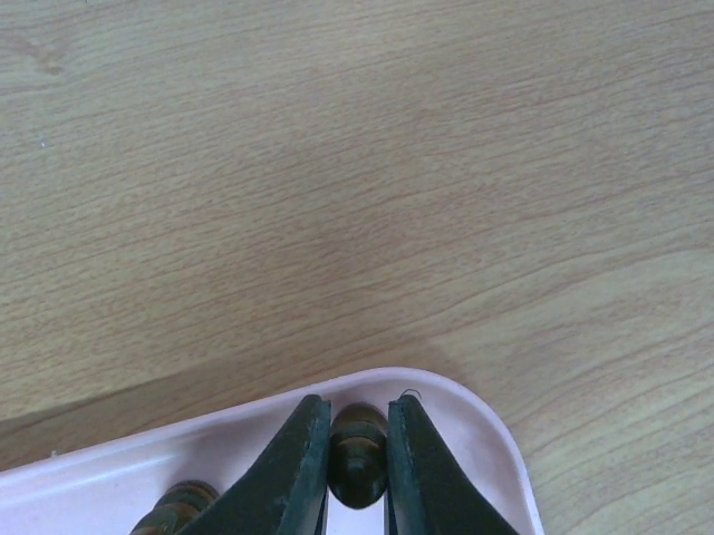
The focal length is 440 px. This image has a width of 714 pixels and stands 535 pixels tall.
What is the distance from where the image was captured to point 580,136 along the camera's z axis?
0.448ft

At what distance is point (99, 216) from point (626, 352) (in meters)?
0.16

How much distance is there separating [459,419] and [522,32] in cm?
12.1

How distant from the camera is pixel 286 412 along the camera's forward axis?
11.5 cm

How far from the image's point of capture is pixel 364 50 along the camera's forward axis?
0.441 feet

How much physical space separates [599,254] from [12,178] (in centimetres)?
17.3

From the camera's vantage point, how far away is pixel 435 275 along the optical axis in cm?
12.8

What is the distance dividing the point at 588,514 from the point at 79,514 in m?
0.14

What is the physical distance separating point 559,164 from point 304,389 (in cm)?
10.2

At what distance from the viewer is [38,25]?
128 millimetres

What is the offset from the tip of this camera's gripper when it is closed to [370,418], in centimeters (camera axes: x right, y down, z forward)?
(0.2, 0.5, 1.7)

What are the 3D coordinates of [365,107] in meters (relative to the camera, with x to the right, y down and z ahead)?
(0.002, -0.048, 0.132)

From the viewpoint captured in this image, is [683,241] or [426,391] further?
[683,241]

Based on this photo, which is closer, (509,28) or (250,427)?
(250,427)

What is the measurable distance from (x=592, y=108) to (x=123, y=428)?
16.9 cm

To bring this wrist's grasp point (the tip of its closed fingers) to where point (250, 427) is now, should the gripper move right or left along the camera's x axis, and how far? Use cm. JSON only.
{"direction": "left", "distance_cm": 2.9}

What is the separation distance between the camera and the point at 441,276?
12.8 centimetres

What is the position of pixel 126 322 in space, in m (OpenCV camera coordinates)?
(-0.064, 0.016, 0.120)

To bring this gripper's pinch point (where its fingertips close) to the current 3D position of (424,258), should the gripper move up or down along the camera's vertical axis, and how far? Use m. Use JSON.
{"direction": "up", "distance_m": 0.036}

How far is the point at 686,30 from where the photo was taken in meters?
0.14

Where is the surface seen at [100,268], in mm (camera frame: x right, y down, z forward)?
(-72, 0, 121)

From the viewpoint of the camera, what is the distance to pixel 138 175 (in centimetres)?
12.5

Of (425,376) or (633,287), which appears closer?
(425,376)

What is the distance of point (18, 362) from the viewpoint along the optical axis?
11.7cm

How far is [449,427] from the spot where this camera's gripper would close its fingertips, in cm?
3.5
